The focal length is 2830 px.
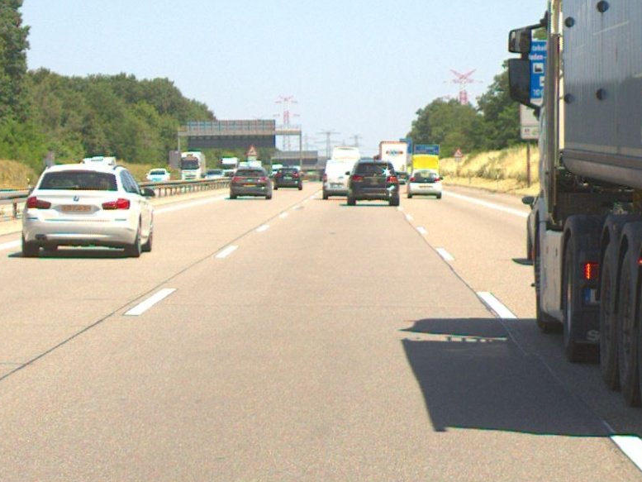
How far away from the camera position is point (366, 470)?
13923 mm

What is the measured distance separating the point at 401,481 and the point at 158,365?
24.6 ft

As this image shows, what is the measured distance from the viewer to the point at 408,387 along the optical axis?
62.8ft

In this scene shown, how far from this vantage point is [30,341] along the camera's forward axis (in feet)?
75.3

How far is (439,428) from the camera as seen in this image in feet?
53.0

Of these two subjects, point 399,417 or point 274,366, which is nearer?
point 399,417

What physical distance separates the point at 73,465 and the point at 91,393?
4.33m

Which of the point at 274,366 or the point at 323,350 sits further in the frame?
the point at 323,350

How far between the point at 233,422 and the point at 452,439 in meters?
1.50

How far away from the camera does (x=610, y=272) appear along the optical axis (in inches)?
819

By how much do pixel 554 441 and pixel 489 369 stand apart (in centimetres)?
552

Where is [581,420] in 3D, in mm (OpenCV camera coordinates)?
(1537, 1051, 16782)

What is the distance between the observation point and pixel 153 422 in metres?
16.3

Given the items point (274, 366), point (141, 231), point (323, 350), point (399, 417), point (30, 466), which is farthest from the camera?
point (141, 231)

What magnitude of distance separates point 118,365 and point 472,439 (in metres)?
5.86

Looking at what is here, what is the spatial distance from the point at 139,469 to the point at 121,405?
3.52 meters

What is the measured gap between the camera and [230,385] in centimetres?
1897

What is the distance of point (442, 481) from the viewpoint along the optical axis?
13.6 metres

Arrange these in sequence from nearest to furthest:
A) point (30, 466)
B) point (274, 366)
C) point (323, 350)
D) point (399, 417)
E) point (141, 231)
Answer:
point (30, 466)
point (399, 417)
point (274, 366)
point (323, 350)
point (141, 231)

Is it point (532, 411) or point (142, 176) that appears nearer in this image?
point (532, 411)

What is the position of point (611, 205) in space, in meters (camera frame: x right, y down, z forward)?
(2.46, -0.30, 24.01)

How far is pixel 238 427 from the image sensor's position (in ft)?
53.1

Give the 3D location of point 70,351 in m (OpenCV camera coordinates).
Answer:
(-1.94, 0.85, 21.93)
